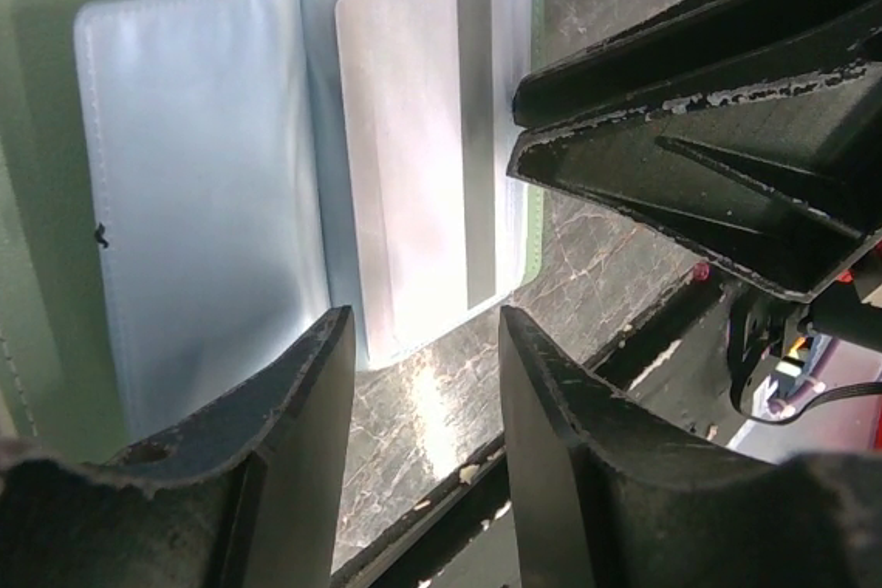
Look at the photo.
Forward gap along the gripper's axis between gripper tips and the grey-green bifold card holder at (135, 107)? Answer in cm.

0.8 cm

Where does the grey-green bifold card holder at (135, 107) sit laterally compared with the fingertips? Answer in cm.

4.8 cm left

